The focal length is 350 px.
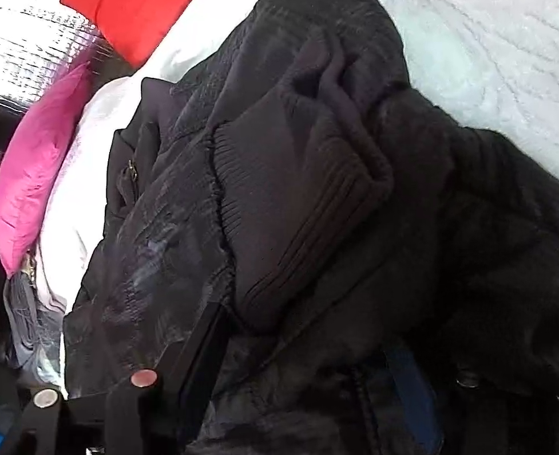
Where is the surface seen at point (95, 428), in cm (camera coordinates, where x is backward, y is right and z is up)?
(-6.8, -4.6, -4.9)

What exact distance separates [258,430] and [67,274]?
0.640 metres

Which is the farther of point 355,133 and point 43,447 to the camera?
point 355,133

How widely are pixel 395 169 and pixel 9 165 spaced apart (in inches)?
28.32

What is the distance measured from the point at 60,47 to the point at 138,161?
2.324ft

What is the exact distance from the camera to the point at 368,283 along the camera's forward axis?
0.319ft

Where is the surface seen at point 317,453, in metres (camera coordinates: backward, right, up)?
(-0.125, 0.015, -0.095)

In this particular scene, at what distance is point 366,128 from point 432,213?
32 mm

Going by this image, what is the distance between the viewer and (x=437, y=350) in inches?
3.93

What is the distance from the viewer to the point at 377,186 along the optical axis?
0.087 m

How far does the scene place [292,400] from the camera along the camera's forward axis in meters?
0.132

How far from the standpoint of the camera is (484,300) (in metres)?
0.090

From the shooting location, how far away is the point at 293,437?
13.5 cm

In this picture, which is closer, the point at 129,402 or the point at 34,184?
the point at 129,402

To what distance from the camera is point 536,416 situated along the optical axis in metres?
0.069

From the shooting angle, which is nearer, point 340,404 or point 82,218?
point 340,404

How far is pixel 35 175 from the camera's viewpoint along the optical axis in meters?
0.497

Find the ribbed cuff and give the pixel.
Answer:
[296, 214]
